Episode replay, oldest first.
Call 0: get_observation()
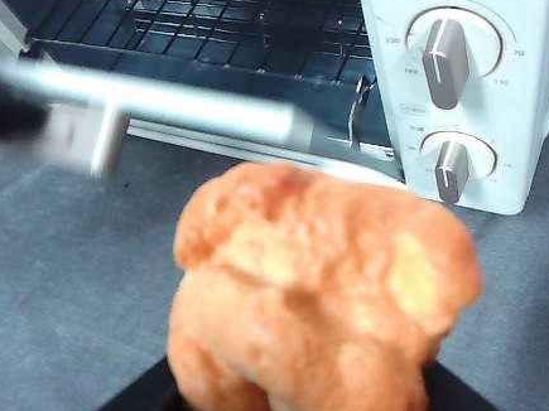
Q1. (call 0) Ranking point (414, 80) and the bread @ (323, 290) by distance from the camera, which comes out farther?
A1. Point (414, 80) sits farther back.

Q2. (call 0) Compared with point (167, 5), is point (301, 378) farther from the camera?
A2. no

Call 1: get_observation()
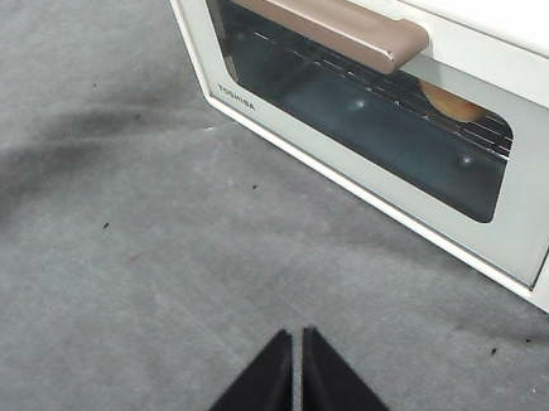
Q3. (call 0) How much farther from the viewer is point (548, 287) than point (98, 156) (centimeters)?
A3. 10.4 cm, approximately.

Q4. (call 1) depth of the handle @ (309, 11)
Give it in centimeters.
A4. The handle @ (309, 11) sits about 28.0 cm away.

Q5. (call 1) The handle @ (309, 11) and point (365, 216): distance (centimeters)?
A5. ~19.1 cm

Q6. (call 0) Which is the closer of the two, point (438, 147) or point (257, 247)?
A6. Pretty sure it's point (257, 247).

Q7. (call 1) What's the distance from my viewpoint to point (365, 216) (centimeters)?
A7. It's 43.2 cm away.

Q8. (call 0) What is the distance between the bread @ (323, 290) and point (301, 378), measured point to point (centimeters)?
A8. Looks like 1.5 cm.

